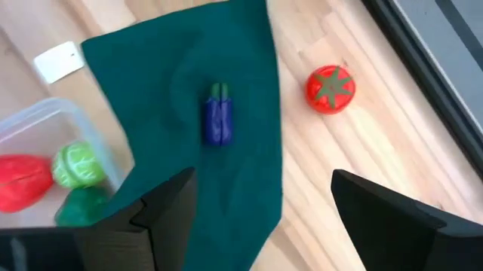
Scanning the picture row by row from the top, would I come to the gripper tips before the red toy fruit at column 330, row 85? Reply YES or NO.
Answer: NO
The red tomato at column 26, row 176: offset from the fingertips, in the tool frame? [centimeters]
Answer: 22.1 centimetres left, 6.4 centimetres down, 11.5 centimetres forward
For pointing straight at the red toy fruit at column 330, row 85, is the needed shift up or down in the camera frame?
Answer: up
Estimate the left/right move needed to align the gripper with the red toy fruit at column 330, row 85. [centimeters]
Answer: 8.7 centimetres right
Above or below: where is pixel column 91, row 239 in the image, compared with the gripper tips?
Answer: below
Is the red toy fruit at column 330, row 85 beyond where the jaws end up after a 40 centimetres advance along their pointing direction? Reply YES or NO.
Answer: NO
